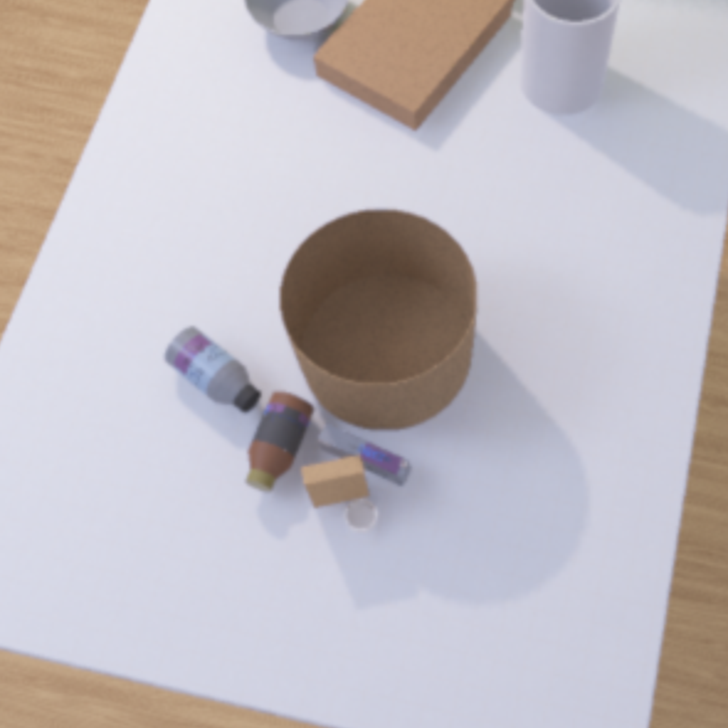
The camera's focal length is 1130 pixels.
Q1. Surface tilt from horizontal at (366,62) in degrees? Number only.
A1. 0

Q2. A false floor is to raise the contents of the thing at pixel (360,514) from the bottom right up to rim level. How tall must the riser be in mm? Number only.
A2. 12

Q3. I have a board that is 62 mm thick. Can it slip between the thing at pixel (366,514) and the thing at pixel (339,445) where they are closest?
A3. no

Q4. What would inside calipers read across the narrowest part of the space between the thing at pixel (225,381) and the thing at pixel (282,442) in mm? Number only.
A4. 12

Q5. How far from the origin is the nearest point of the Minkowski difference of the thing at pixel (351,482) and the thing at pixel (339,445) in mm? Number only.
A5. 9

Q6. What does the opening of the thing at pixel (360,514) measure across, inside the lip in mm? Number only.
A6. 30

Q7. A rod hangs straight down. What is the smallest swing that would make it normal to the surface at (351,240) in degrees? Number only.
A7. 88

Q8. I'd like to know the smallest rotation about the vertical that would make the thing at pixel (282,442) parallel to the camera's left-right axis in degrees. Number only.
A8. 70

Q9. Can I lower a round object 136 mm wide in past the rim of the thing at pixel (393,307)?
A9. yes

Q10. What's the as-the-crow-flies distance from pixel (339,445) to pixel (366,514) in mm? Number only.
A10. 78

